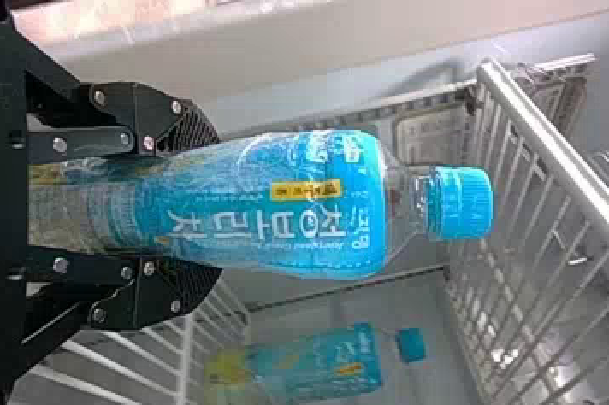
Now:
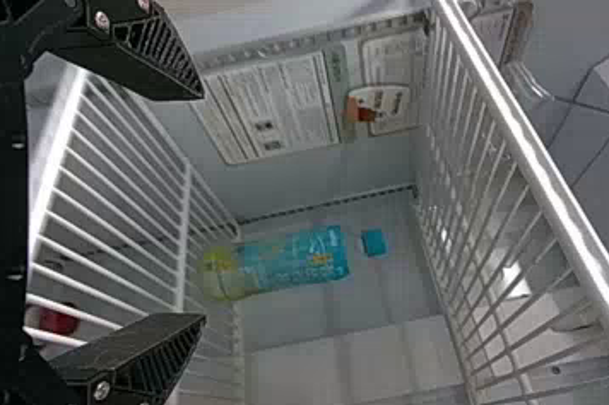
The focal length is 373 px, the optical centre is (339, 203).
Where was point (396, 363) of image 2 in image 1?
out of view
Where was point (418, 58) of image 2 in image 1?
[456, 137]
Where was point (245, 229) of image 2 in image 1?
[257, 317]
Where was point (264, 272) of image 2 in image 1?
[281, 386]
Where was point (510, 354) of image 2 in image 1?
out of view
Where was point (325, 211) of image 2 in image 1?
[347, 295]
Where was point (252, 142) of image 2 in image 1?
hidden
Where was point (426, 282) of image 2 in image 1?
[467, 383]
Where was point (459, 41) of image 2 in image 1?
[528, 127]
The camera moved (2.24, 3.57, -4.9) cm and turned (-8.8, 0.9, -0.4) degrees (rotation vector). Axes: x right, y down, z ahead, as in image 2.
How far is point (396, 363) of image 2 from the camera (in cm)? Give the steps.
Same point in image 1: out of view, so can't triangulate
Depth by eye ≈ 46.3 cm
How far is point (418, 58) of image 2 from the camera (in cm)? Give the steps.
Same point in image 1: (456, 137)
Lens distortion: small
Without the rotation = (456, 137) rotated by (8.8, -0.9, 0.4) degrees = (455, 77)
Parallax in x = 455 − 418 = 37 px
Pixels from centre = 455 − 339 = 116 px
Depth = (focal length × move right − pixels from centre × move ahead) / parallax = (373 × 2.24 − 116 × (-4.9)) / 37 = (835.52 − (-568.4)) / 37 = 1403.92 / 37 = 37.9 cm
